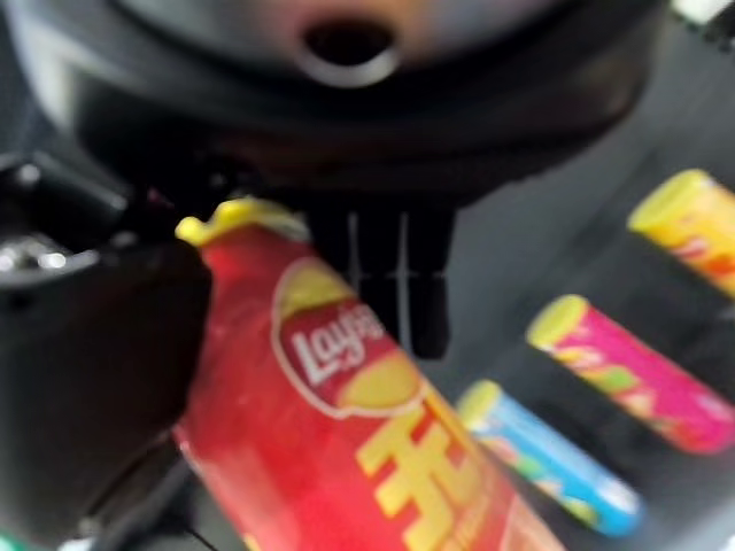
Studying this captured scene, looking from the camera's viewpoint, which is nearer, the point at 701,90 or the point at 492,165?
the point at 492,165

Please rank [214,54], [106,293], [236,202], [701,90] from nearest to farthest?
[214,54] → [106,293] → [236,202] → [701,90]

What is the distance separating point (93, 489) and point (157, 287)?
5.1cm

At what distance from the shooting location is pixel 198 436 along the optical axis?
0.287 ft

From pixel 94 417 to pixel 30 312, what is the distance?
27 millimetres

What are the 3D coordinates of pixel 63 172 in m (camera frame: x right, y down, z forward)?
(-0.064, -0.025, 0.074)

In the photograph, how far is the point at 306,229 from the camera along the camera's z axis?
10.3 centimetres

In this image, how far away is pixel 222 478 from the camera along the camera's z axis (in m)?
0.086

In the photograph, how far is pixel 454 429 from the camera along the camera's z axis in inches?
3.91

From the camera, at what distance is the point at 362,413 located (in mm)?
83

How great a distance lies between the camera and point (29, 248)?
71 mm

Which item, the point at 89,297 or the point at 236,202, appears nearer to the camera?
the point at 89,297

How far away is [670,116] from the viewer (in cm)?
43.8

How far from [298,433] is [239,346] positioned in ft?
0.082

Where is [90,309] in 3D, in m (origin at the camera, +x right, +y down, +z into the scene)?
(-0.054, 0.004, 0.068)

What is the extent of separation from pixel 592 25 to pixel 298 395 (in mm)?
84

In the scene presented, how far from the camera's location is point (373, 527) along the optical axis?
0.261 ft
